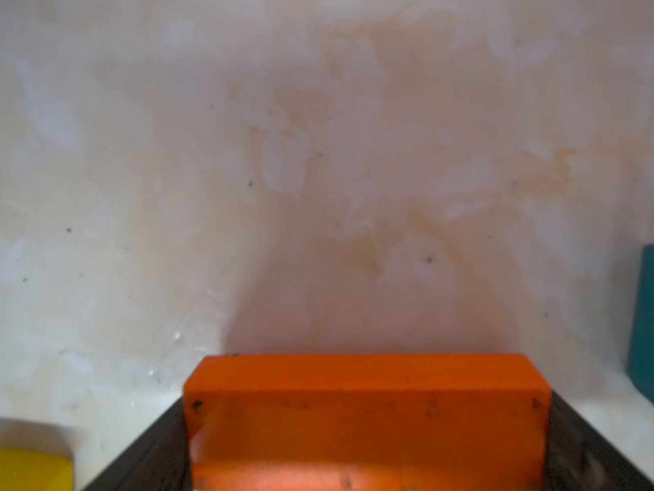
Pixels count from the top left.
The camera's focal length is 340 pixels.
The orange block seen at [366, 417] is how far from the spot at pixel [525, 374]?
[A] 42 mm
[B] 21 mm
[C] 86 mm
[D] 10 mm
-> [A]
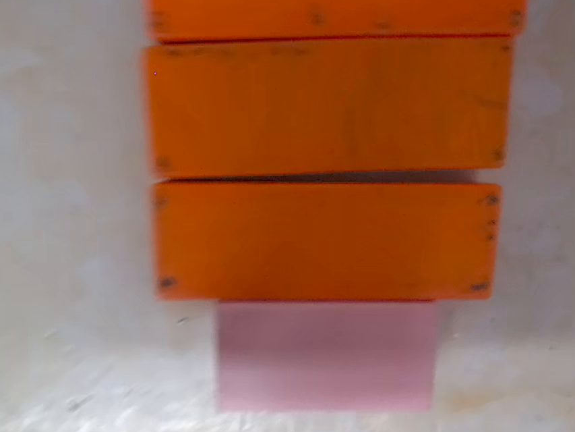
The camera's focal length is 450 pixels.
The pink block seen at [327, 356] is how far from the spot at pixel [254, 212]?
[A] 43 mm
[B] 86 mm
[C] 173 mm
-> [A]
